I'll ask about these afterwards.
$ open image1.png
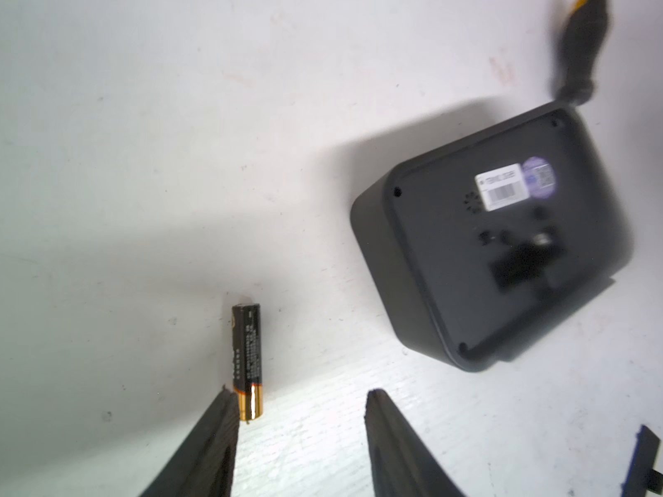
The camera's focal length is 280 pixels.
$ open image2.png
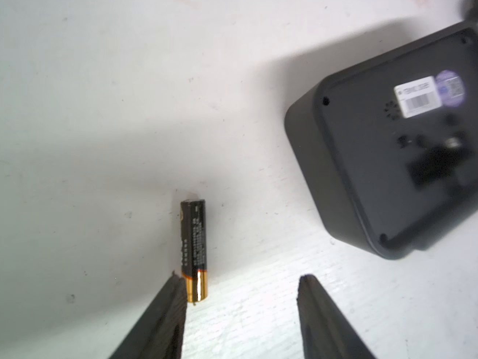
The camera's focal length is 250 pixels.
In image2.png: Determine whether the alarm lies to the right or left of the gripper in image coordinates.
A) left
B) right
B) right
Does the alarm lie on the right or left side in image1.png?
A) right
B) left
A) right
